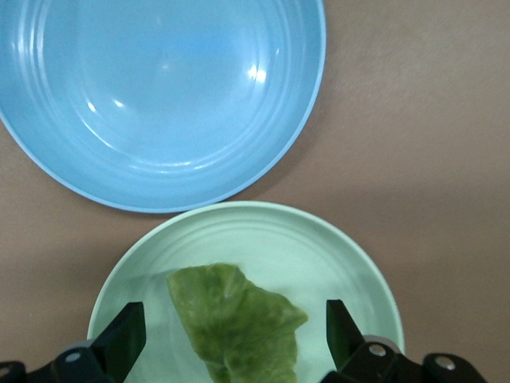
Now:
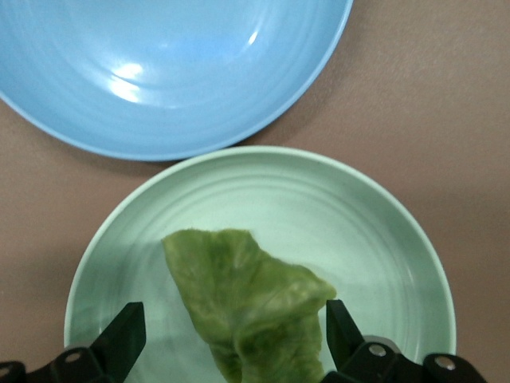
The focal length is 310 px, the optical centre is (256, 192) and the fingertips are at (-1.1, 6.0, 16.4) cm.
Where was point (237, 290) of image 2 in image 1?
[227, 315]
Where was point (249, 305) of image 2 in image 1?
[237, 327]
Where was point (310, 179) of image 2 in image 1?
[288, 223]
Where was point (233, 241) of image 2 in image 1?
[224, 274]
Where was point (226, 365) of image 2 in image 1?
[218, 376]
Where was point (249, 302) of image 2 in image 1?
[237, 325]
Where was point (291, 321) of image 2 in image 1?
[271, 340]
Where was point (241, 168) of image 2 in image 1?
[231, 215]
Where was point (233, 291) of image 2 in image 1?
[223, 316]
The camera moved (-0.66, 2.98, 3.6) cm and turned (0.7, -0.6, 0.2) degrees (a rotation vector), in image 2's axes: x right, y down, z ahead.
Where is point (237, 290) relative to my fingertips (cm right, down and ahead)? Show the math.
Match in image 1: (227, 315)
Lens distortion: small
Corrected for the turn = (227, 315) rotated by (-0.7, 0.6, -0.2) degrees = (231, 319)
Disparity in y = 319 − 290 = 29 px
Pixels from centre = 319 − 192 = 127 px
Depth = (focal length × move down − pixels from centre × move ahead) / disparity = (310 × 2.98 − 127 × 3.6) / 29 = (923.8 − 457.2) / 29 = 466.6 / 29 = 16.1 cm
Right of the camera = (x − centre x) × depth / focal length = (237 − 256) × 16.1 / 310 = -1.0 cm
Down from the camera = (y − centre y) × depth / focal length = (290 − 192) × 16.1 / 310 = 5.1 cm
Offset = (right, down, depth) − fingertips = (-1.0, 5.1, 16.1) − (-1.1, 6.0, 16.4) = (0.1, -0.9, -0.3) cm
Would closing now pinch that exact spot? yes
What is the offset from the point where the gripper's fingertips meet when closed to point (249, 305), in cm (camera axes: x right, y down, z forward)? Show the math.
Match in image 1: (237, 327)
Lens distortion: small
Corrected for the turn = (237, 327) rotated by (-0.7, 0.6, -0.2) degrees = (241, 332)
Disparity in y = 332 − 305 = 27 px
Pixels from centre = 332 − 192 = 140 px
Depth = (focal length × move down − pixels from centre × move ahead) / disparity = (310 × 2.98 − 140 × 3.6) / 27 = (923.8 − 504) / 27 = 419.8 / 27 = 15.5 cm
Right of the camera = (x − centre x) × depth / focal length = (249 − 256) × 15.5 / 310 = -0.3 cm
Down from the camera = (y − centre y) × depth / focal length = (305 − 192) × 15.5 / 310 = 5.7 cm
Offset = (right, down, depth) − fingertips = (-0.3, 5.7, 15.5) − (-1.1, 6.0, 16.4) = (0.8, -0.3, -0.9) cm
Would closing now pinch that exact spot? yes
